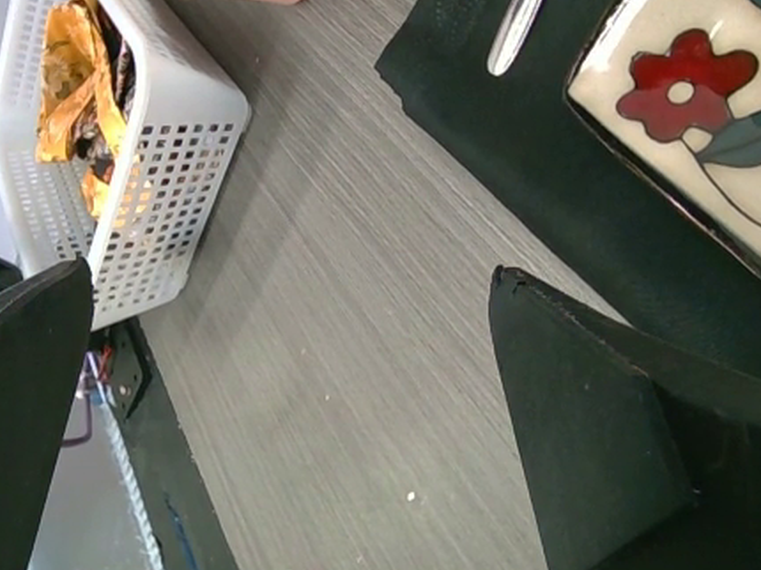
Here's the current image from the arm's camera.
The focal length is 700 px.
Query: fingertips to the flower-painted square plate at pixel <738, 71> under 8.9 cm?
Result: No.
